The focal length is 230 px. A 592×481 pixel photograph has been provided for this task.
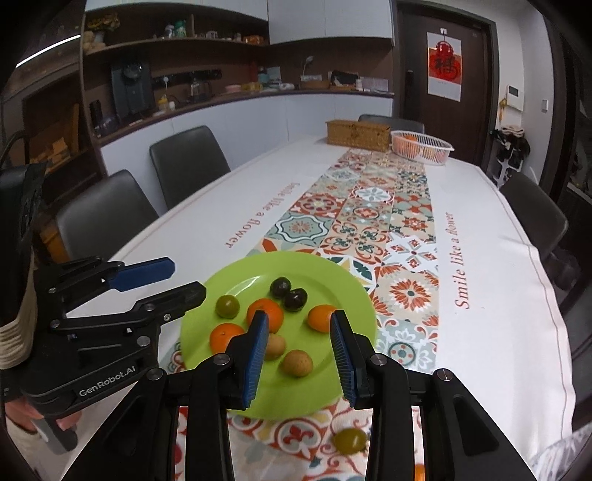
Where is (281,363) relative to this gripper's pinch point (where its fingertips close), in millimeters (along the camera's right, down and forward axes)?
(-20, 74, 85)

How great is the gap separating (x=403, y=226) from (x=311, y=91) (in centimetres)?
172.9

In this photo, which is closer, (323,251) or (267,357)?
(267,357)

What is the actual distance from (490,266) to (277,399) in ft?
1.291

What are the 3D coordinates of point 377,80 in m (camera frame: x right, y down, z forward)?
(0.656, -1.465, 1.420)

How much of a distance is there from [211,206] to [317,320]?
1.295 feet

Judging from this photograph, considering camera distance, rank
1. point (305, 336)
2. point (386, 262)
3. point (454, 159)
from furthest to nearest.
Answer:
point (454, 159) → point (386, 262) → point (305, 336)

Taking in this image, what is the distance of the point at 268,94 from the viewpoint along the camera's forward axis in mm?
1436

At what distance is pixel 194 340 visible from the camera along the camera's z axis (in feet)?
0.730

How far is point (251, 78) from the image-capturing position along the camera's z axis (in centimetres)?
169.9

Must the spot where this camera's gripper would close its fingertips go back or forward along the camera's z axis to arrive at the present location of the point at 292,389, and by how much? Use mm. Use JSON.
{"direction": "forward", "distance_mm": 57}

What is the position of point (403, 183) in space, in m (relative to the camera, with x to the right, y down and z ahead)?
(0.279, -0.191, 0.547)

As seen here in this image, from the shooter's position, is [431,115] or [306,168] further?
[431,115]

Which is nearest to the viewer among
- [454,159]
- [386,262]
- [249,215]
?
[386,262]

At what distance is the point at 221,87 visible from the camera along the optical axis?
1.434 metres

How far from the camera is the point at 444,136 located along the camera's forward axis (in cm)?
164.1

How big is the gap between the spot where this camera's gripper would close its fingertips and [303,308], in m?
0.139

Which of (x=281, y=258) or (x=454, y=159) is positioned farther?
(x=454, y=159)

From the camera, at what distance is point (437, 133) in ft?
5.450

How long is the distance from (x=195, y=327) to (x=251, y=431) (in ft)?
0.437

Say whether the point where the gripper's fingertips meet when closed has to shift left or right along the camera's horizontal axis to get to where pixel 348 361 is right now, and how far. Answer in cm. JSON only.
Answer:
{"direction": "right", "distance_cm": 1.7}

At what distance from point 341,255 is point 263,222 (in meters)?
0.167

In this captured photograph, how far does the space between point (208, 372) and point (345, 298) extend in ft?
0.698

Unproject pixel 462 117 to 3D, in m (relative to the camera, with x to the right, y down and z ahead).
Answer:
(1.520, -1.286, 1.427)

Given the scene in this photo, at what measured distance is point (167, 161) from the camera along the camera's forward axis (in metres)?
0.825

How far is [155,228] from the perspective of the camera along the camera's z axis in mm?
447

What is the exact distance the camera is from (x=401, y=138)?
71.7cm
